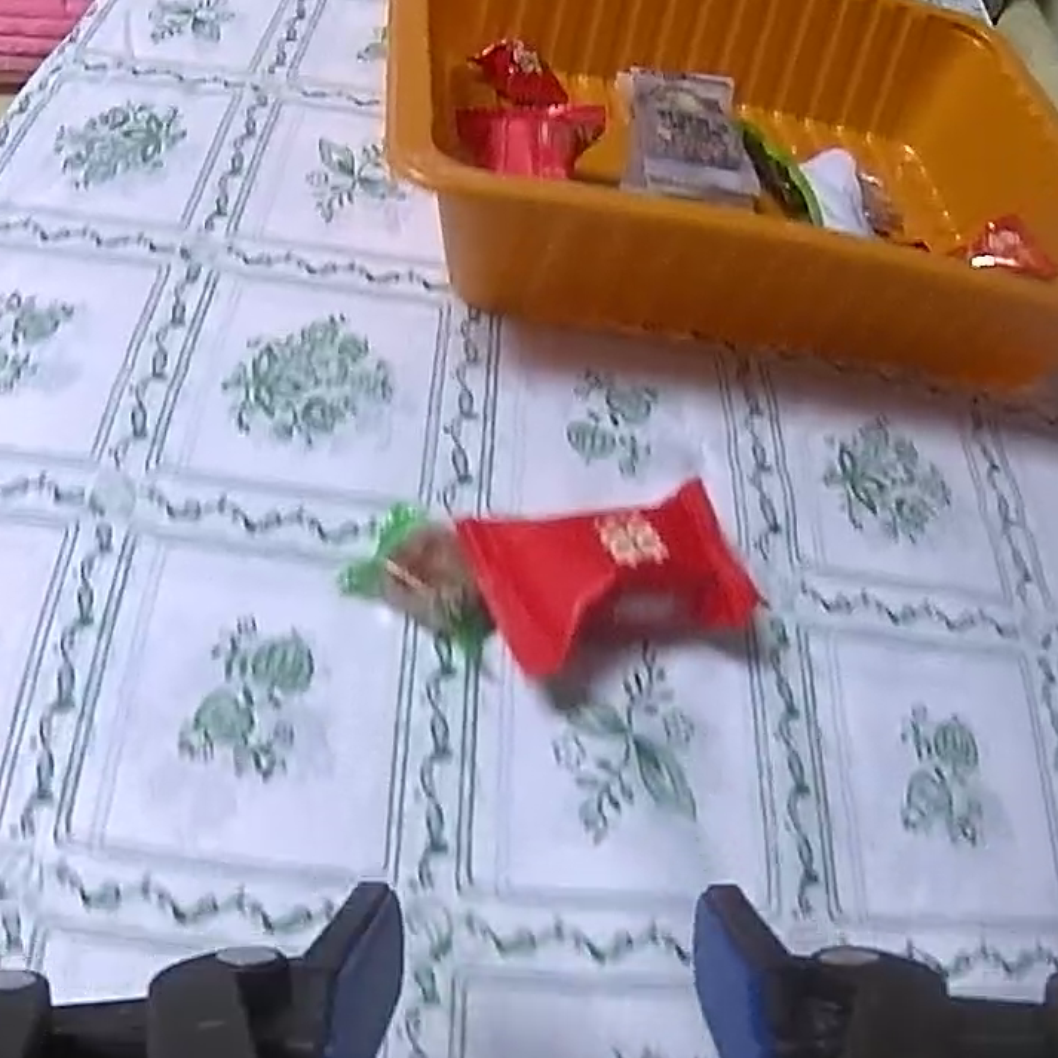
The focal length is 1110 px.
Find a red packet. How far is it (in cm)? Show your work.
Location: (644, 567)
Edges: (486, 603), (726, 540)
Size in the image = √((726 − 486)² + (603 − 540)²) = 248 px
Actual size ≈ 6.2 cm
Distance = focal length × actual size ÷ size in the image = 1110 × 6.2 ÷ 248 = 27.8 cm
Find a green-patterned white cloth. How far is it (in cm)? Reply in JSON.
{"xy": [34, 681], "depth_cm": 23.6}
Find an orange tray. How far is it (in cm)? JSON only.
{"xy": [925, 92], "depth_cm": 43.8}
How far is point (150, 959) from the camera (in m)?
0.210
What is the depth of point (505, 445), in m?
0.301
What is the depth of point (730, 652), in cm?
28.3
